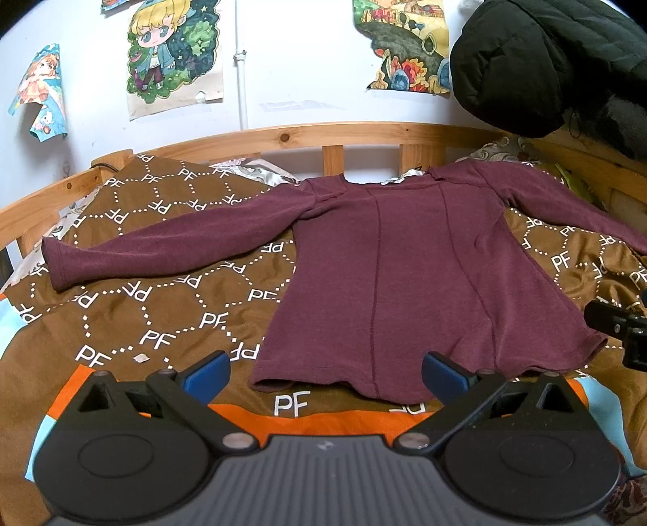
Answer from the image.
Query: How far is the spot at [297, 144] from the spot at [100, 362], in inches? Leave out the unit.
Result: 22.7
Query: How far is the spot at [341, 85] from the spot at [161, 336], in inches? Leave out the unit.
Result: 26.3
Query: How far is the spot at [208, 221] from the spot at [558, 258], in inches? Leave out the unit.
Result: 21.4
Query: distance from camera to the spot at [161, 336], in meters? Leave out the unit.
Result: 0.277
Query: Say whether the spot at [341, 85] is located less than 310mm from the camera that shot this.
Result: nope
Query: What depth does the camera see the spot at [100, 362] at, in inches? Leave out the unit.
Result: 8.5
